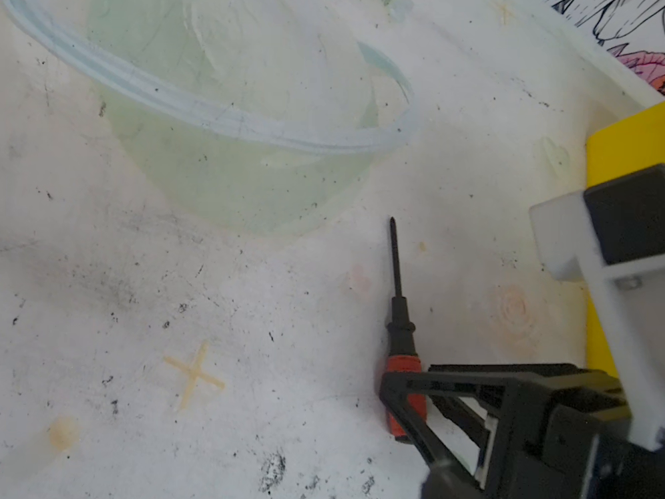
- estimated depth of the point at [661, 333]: 19.7 cm
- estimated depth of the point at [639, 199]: 20.0 cm
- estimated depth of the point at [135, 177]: 20.9 cm
